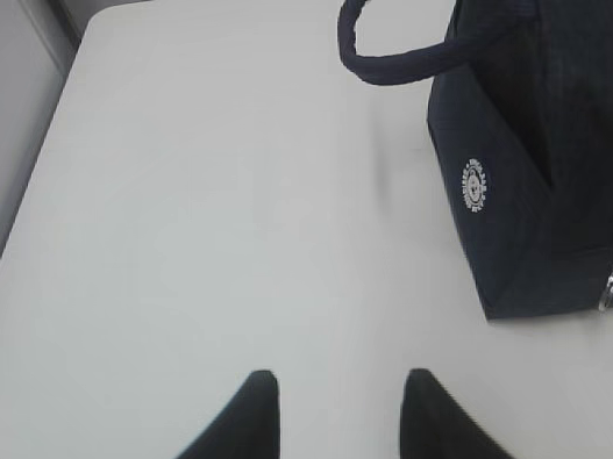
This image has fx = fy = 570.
tool tip to the lunch bag near (572, 174) along axis: 18.2 cm.
the lunch bag near (572, 174) left-right offset: Right: 11.7 cm.
